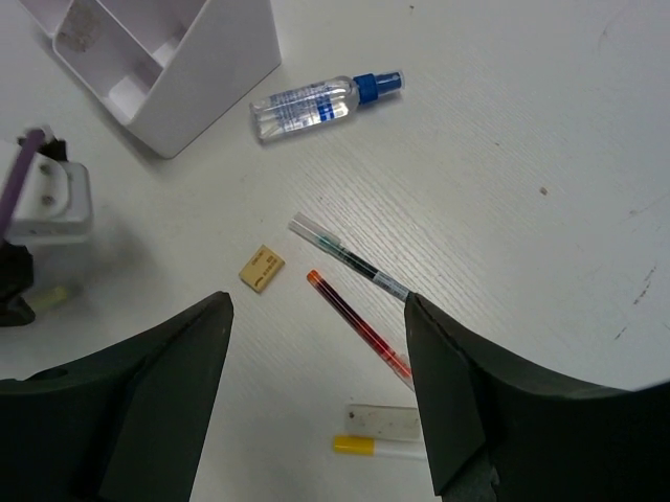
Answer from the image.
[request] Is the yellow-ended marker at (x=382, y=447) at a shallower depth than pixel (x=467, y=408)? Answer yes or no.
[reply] No.
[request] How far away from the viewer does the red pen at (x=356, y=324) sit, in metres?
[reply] Approximately 0.324 metres.
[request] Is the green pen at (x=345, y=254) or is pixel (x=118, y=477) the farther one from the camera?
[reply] the green pen at (x=345, y=254)
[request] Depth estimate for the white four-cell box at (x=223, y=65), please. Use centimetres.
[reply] That's 31.7 centimetres.
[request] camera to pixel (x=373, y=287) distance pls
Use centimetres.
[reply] I'd say 33.5 centimetres.
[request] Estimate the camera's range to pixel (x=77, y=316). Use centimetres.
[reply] Its depth is about 34.2 centimetres.
